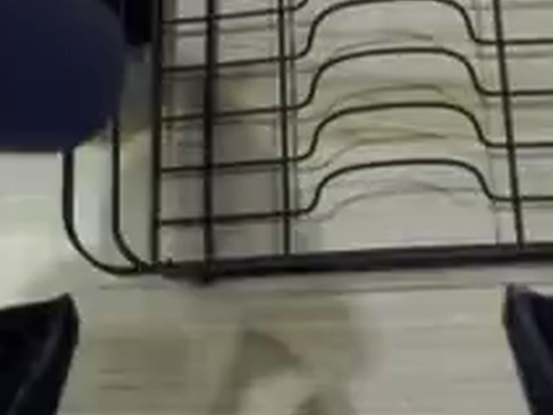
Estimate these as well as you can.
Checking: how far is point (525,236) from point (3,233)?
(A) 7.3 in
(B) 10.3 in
B
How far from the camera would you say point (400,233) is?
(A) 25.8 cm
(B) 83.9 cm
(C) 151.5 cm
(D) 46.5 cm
D
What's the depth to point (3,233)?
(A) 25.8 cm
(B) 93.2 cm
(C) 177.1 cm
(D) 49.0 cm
D
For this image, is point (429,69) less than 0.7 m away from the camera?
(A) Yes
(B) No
A
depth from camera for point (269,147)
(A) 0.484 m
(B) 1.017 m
A
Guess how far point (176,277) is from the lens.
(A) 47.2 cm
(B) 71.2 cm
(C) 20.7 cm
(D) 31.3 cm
A
